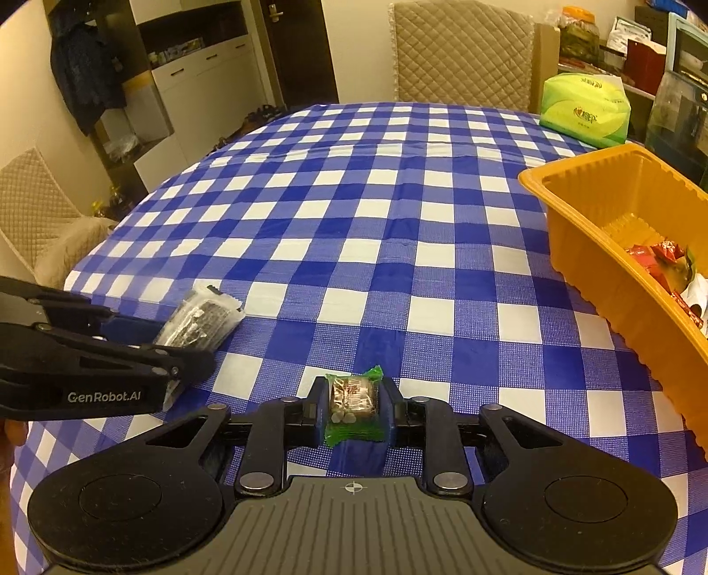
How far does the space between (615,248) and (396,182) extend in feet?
0.70

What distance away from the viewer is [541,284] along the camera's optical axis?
199mm

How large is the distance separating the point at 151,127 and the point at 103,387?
7.651 ft

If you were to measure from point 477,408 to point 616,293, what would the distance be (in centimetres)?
10.9

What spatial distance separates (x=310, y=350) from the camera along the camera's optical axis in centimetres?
19.4

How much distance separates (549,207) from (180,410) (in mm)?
262

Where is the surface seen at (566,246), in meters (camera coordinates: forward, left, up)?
(0.177, -0.136, 0.038)

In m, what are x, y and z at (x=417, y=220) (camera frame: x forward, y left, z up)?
(0.256, -0.052, 0.068)

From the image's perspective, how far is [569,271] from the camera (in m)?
0.19

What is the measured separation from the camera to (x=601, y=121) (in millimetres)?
292

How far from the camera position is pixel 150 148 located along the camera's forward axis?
1621 mm

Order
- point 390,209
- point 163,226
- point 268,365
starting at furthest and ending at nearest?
point 163,226 → point 390,209 → point 268,365

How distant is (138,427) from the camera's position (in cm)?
17.4

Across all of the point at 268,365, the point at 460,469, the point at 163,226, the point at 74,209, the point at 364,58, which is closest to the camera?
the point at 460,469

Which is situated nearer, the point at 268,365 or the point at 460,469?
the point at 460,469

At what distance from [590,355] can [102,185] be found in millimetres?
2410

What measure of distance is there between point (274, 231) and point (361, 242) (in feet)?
0.26

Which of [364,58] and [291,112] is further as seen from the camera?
[291,112]

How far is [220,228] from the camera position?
11.47 inches

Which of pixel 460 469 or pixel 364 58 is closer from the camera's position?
pixel 460 469

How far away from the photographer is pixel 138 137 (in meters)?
1.70

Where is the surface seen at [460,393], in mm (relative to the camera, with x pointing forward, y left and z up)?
(164, -57, -47)

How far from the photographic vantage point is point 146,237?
12.28 inches
